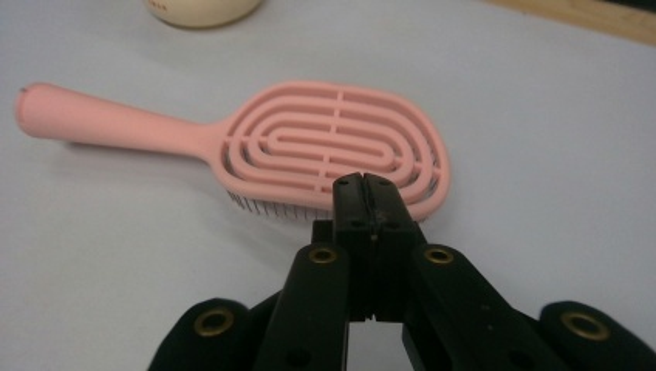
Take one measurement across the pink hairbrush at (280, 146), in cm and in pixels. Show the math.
Real size: about 21.6 cm
Edge pixels: (36, 136), (446, 153)
Size in the image = sqrt((446 - 36)^2 + (153 - 136)^2) = 410 px
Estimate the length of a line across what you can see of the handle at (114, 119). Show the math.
Real size: about 2.3 cm
Edge pixels: (111, 146), (116, 103)
Size in the image = sqrt((116 - 111)^2 + (146 - 103)^2) = 43 px
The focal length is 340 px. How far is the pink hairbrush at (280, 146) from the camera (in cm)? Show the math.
Depth = focal length * real size / size in the image = 340 * 21.6 / 410 = 17.9 cm
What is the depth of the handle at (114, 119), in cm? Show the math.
Depth = focal length * real size / size in the image = 340 * 2.3 / 43 = 18.2 cm
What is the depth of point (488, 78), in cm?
23.6
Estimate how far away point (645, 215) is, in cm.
17.7
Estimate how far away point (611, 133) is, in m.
0.209
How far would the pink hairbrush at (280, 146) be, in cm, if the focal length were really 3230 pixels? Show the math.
Depth = focal length * real size / size in the image = 3230 * 21.6 / 410 = 170.2 cm
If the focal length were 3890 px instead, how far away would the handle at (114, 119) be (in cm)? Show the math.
Depth = focal length * real size / size in the image = 3890 * 2.3 / 43 = 208.1 cm
